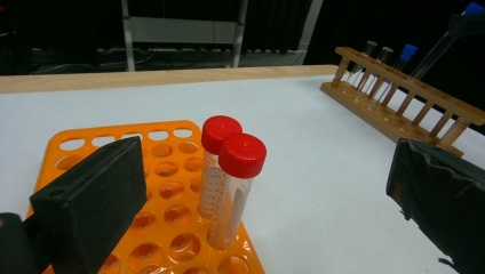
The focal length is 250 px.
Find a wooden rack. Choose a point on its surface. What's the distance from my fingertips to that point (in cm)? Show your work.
Where the fingertips would meet: at (265, 151), depth ≈ 11.2 cm
Wooden rack: at (395, 126), depth ≈ 39.3 cm
Ahead = object depth - fingertip depth = 39.3 - 11.2 = 28.1 cm
Right of the fingertips ≈ 23.4 cm
Down from the fingertips ≈ -2.4 cm
Straight-line distance = √(ahead² + right² + down²) = √(28.1² + 23.4² + (-2.4)²) = 36.6 cm
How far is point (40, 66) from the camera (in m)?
1.554
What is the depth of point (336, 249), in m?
0.218
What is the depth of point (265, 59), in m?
2.429
